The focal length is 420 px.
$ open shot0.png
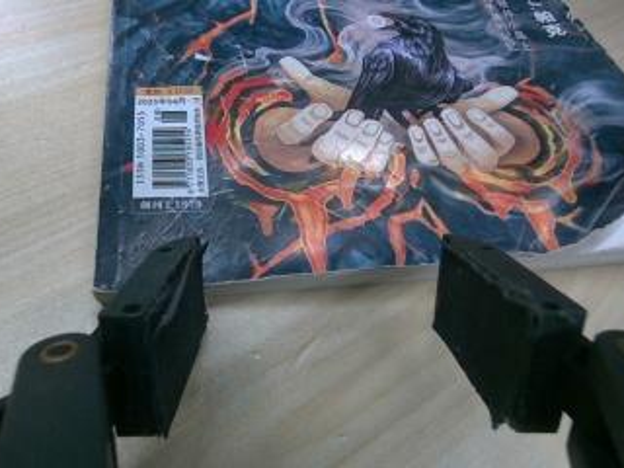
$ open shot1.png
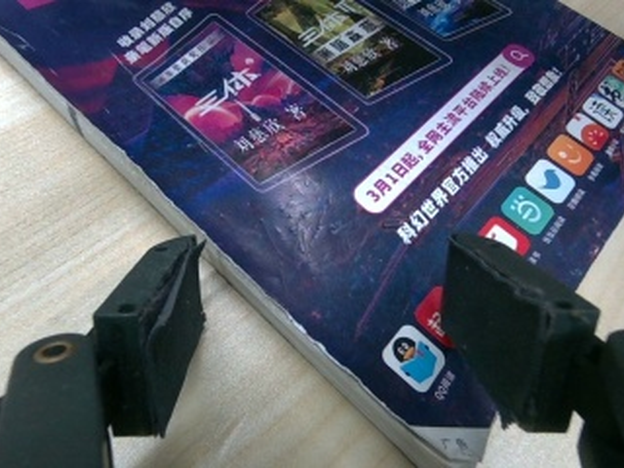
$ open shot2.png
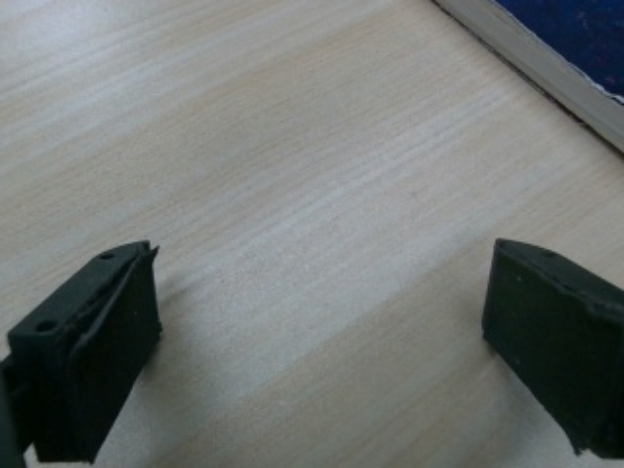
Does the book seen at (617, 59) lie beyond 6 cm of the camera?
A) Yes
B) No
A
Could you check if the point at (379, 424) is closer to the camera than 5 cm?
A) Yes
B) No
B
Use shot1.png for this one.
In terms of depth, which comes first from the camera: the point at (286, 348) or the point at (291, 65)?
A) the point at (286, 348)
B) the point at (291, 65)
A
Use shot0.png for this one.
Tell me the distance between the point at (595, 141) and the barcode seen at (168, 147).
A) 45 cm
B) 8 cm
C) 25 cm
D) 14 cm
D
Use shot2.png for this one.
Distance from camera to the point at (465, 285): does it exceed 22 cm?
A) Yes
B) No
B
